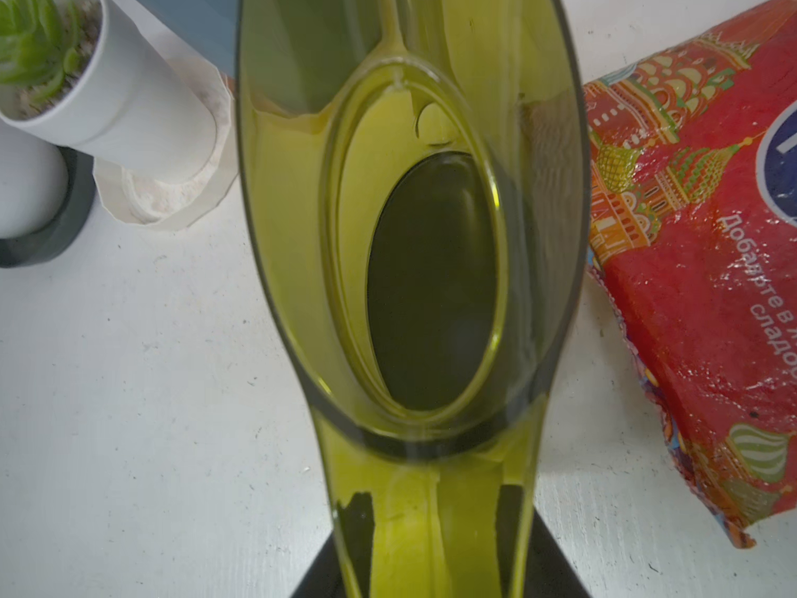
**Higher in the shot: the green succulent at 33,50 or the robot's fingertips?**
the green succulent at 33,50

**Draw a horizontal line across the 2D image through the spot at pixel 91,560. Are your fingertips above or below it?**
above

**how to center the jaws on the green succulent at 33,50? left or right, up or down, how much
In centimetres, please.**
20.5 cm left / 11.3 cm up

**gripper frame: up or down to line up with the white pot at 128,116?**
up

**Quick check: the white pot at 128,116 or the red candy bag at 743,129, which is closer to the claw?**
the red candy bag

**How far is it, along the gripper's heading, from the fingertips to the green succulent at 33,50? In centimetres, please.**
15.9 cm

